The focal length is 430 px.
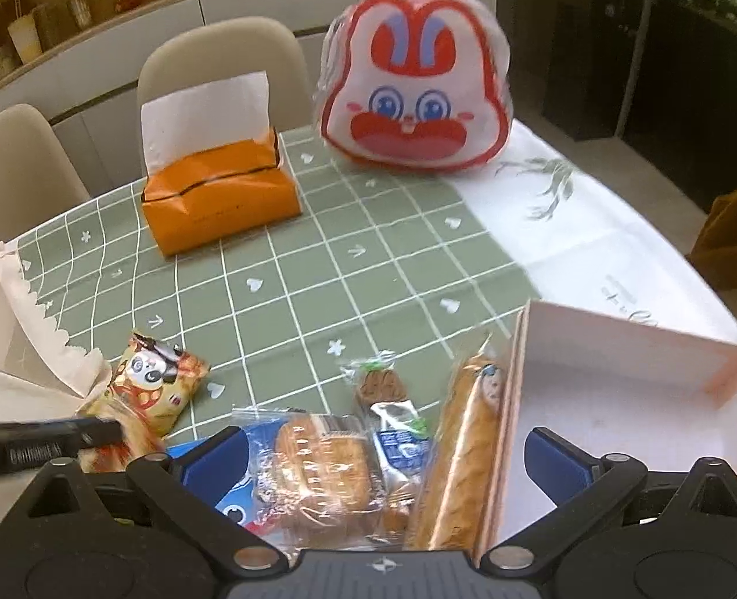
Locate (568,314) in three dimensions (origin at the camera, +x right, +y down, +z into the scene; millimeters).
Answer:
(129, 8, 260)

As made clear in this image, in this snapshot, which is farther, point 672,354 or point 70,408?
point 70,408

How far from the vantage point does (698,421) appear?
0.258 m

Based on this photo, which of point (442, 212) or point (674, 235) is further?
point (674, 235)

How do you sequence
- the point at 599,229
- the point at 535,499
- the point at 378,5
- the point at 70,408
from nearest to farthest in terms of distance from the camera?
the point at 535,499
the point at 70,408
the point at 378,5
the point at 599,229

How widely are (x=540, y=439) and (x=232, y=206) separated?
0.369 metres

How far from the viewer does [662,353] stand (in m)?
0.256

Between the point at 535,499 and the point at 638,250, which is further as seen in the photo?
the point at 638,250

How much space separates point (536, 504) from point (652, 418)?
4.65 inches

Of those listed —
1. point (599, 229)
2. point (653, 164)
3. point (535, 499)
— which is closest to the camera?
point (535, 499)

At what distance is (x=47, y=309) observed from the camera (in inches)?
15.66

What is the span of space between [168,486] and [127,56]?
1.265 metres

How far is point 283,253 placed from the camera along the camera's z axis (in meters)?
0.408

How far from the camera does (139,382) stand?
29.1 cm

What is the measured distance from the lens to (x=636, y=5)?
57.45 inches

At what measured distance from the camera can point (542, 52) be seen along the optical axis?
6.997 ft

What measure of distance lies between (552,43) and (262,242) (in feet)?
7.905

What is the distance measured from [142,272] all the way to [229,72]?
623mm

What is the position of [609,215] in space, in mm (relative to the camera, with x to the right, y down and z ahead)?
(255, -94, 405)

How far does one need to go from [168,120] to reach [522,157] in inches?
15.72

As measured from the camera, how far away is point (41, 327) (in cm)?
37.2

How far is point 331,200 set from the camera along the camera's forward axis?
0.457 metres

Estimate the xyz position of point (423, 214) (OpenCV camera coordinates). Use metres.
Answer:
(0.055, -0.086, 0.429)
